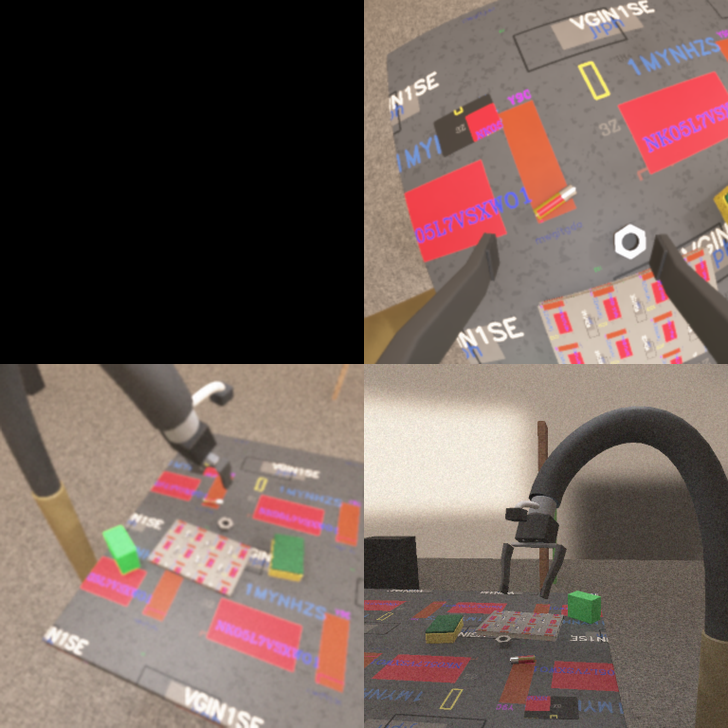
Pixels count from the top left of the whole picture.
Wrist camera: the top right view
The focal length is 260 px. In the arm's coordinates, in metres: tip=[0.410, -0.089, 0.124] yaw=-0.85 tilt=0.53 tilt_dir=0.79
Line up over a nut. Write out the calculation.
Nut: at (636, 246)
Spot straight below the gripper: (574, 235)
Gap right in the picture ≈ 0.068 m
Gap up in the picture ≈ -0.012 m
Picture right, in the arm's axes = (cos(yaw), sin(yaw)) = (cos(-0.85), sin(-0.85)) = (0.660, -0.751)
Picture up, in the arm's axes = (-sin(yaw), cos(yaw)) = (0.751, 0.660)
Move = gap right × picture right + gap up × picture up = 0.068 × (0.660, -0.751) + (-0.012) × (0.751, 0.660) = (0.036, -0.059) m
New position = tip + move = (0.410, -0.089) + (0.036, -0.059) = (0.446, -0.148) m
Distance to move = √(0.036² + (-0.059)²) = 0.069 m
Lined up to begin with (within 0.02 m)? 0.069 ≥ 0.02, so no
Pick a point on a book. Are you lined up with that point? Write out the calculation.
Book: at (622, 329)
Spot straight below the gripper: (574, 235)
Gap right in the picture ≈ 0.055 m
Gap up in the picture ≈ -0.110 m
Picture right, in the arm's axes = (cos(yaw), sin(yaw)) = (cos(-0.85), sin(-0.85)) = (0.660, -0.751)
Picture up, in the arm's axes = (-sin(yaw), cos(yaw)) = (0.751, 0.660)
Move = gap right × picture right + gap up × picture up = 0.055 × (0.660, -0.751) + (-0.110) × (0.751, 0.660) = (-0.046, -0.114) m
New position = tip + move = (0.410, -0.089) + (-0.046, -0.114) = (0.364, -0.203) m
Distance to move = √((-0.046)² + (-0.114)²) = 0.123 m
Lined up (within 0.02 m)? 0.123 ≥ 0.02, so no
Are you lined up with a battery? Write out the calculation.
Battery: at (555, 201)
Spot straight below the gripper: (574, 235)
Gap right in the picture ≈ -0.021 m
Gap up in the picture ≈ 0.037 m
Picture right, in the arm's axes = (cos(yaw), sin(yaw)) = (cos(-0.85), sin(-0.85)) = (0.660, -0.751)
Picture up, in the arm's axes = (-sin(yaw), cos(yaw)) = (0.751, 0.660)
Move = gap right × picture right + gap up × picture up = -0.021 × (0.660, -0.751) + 0.037 × (0.751, 0.660) = (0.014, 0.040) m
New position = tip + move = (0.410, -0.089) + (0.014, 0.040) = (0.424, -0.049) m
Distance to move = √(0.014² + 0.040²) = 0.042 m
Lined up (within 0.02 m)? 0.042 ≥ 0.02, so no
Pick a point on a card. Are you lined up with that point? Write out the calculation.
Card: at (467, 125)
Spot straight below the gripper: (574, 235)
Gap right in the picture ≈ -0.135 m
Gap up in the picture ≈ 0.129 m
Picture right, in the arm's axes = (cos(yaw), sin(yaw)) = (cos(-0.85), sin(-0.85)) = (0.660, -0.751)
Picture up, in the arm's axes = (-sin(yaw), cos(yaw)) = (0.751, 0.660)
Move = gap right × picture right + gap up × picture up = -0.135 × (0.660, -0.751) + 0.129 × (0.751, 0.660) = (0.008, 0.187) m
New position = tip + move = (0.410, -0.089) + (0.008, 0.187) = (0.418, 0.098) m
Distance to move = √(0.008² + 0.187²) = 0.187 m
Lined up (within 0.02 m)? 0.187 ≥ 0.02, so no
